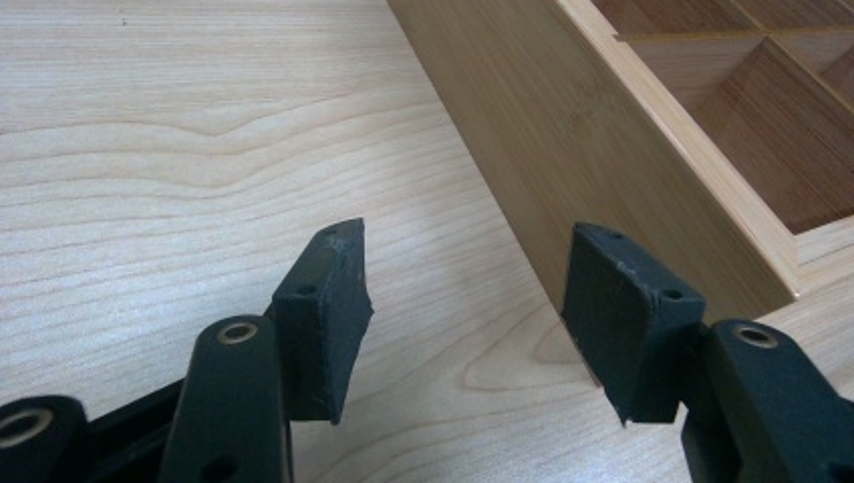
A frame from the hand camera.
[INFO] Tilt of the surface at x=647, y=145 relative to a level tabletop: 89°
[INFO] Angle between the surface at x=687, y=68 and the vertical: 2°
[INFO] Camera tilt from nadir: 34°
